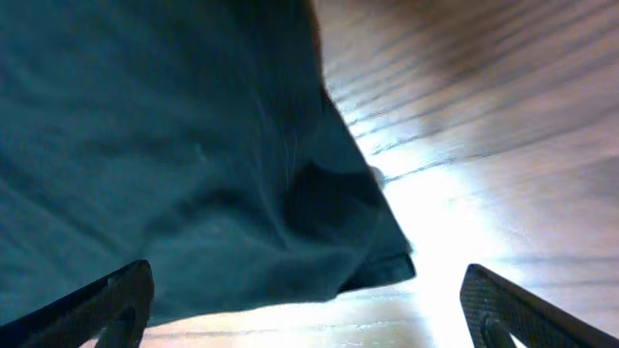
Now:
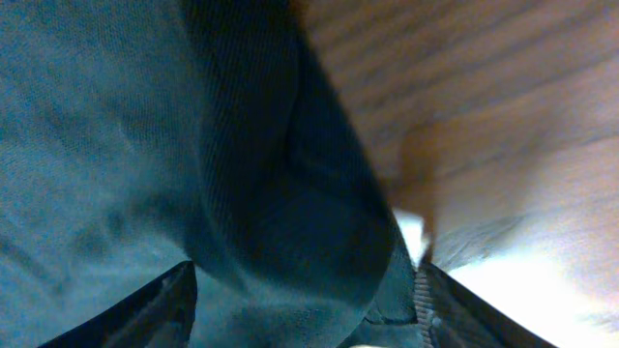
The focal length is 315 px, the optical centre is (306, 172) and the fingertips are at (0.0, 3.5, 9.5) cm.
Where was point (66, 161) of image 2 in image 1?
[150, 168]
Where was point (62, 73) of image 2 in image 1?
[155, 113]
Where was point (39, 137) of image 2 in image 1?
[133, 152]
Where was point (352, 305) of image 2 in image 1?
[356, 252]
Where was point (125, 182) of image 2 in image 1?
[195, 183]
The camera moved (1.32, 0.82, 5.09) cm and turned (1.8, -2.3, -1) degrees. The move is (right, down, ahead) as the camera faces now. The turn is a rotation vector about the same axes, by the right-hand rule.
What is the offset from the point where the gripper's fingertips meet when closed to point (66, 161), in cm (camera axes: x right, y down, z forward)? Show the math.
Same point in image 1: (150, 168)
Lens distortion: small
Corrected for the turn = (150, 168) rotated by (-1.8, 2.3, 1) degrees = (165, 175)
Parallax in x = 165 − 66 = 99 px
Pixels from centre = 165 − 306 = -141 px
Depth = (focal length × move right − pixels from centre × move ahead) ÷ parallax = (315 × 1.32 − (-141) × 5.09) ÷ 99 = (415.8 − (-717.69)) ÷ 99 = 1133.49 ÷ 99 = 11.4 cm
Right of the camera = (x − centre x) × depth ÷ focal length = (66 − 306) × 11.4 ÷ 315 = -8.7 cm
Down from the camera = (y − centre y) × depth ÷ focal length = (161 − 172) × 11.4 ÷ 315 = -0.4 cm
Offset = (right, down, depth) − fingertips = (-8.7, -0.4, 11.4) − (0.0, 3.5, 9.5) = (-8.7, -3.9, 1.9) cm
Between the fingers? no
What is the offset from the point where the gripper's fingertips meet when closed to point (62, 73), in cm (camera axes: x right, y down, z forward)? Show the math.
Same point in image 1: (155, 113)
Lens distortion: small
Corrected for the turn = (155, 113) rotated by (-1.8, 2.3, 1) degrees = (172, 122)
Parallax in x = 172 − 62 = 110 px
Pixels from centre = 172 − 306 = -134 px
Depth = (focal length × move right − pixels from centre × move ahead) ÷ parallax = (315 × 1.32 − (-134) × 5.09) ÷ 110 = (415.8 − (-682.06)) ÷ 110 = 1097.86 ÷ 110 = 10.0 cm
Right of the camera ≈ -7.9 cm
Down from the camera ≈ -3.2 cm
Offset = (right, down, depth) − fingertips = (-7.9, -3.2, 10.0) − (0.0, 3.5, 9.5) = (-7.9, -6.7, 0.5) cm
Between the fingers? no
